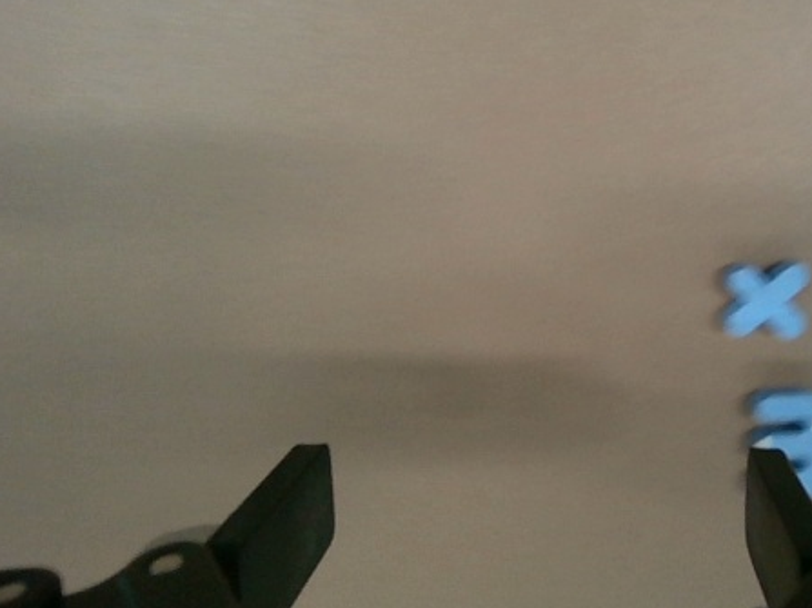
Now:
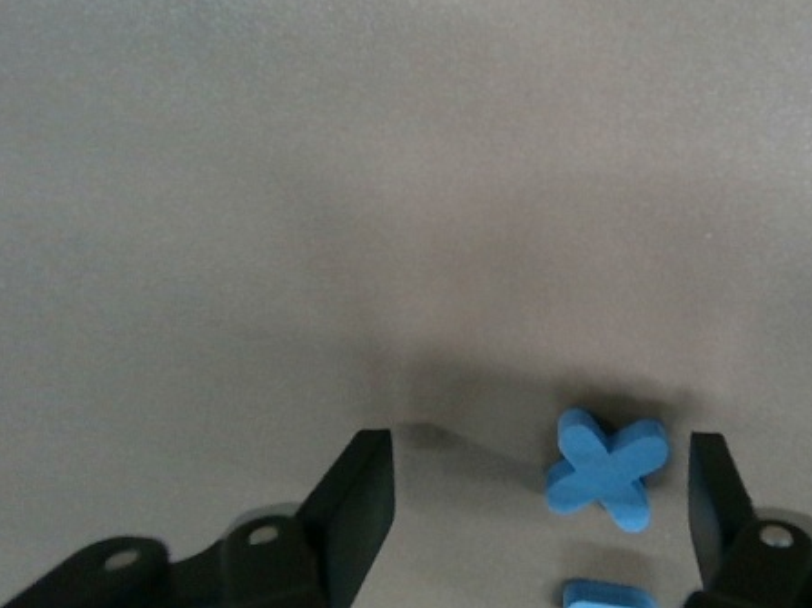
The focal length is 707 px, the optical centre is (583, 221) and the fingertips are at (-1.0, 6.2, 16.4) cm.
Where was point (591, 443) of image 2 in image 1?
[751, 281]
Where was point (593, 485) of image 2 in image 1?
[757, 312]
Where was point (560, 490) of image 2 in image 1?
[737, 319]
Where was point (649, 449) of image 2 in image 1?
[796, 274]
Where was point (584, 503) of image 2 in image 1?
[756, 324]
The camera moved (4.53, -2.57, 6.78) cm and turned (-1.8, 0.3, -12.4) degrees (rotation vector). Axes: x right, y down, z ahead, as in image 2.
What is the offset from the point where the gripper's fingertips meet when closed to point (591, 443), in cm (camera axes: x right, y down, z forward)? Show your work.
In image 1: (751, 281)
Lens distortion: small
Without the rotation = (751, 281) rotated by (1.8, -0.3, 12.4) degrees = (732, 293)
Disparity in y = 293 - 443 = -150 px
Pixels from centre = 293 - 221 = 72 px
Depth = (focal length · move down - pixels from centre · move ahead) / disparity = (707 · (-2.57) - 72 · 6.78) / (-150) = (-1816.99 - 488.16) / (-150) = -2305.15 / (-150) = 15.4 cm
Right of the camera = (x - centre x) · depth / focal length = (591 - 583) · 15.4 / 707 = 0.2 cm
Down from the camera = (y - centre y) · depth / focal length = (443 - 221) · 15.4 / 707 = 4.8 cm
Offset = (right, down, depth) - fingertips = (0.2, 4.8, 15.4) - (-1.0, 6.2, 16.4) = (1.2, -1.4, -1.0) cm
Between the fingers? maybe
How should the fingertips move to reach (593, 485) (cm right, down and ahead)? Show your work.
In image 1: (757, 312)
Lens distortion: small
Without the rotation = (757, 312) rotated by (1.8, -0.3, 12.4) degrees = (731, 324)
Disparity in y = 324 - 485 = -161 px
Pixels from centre = 324 - 221 = 103 px
Depth = (focal length · move down - pixels from centre · move ahead) / disparity = (707 · (-2.57) - 103 · 6.78) / (-161) = (-1816.99 - 698.34) / (-161) = -2515.33 / (-161) = 15.6 cm
Right of the camera = (x - centre x) · depth / focal length = (593 - 583) · 15.6 / 707 = 0.2 cm
Down from the camera = (y - centre y) · depth / focal length = (485 - 221) · 15.6 / 707 = 5.8 cm
Offset = (right, down, depth) - fingertips = (0.2, 5.8, 15.6) - (-1.0, 6.2, 16.4) = (1.2, -0.4, -0.8) cm
Between the fingers? yes
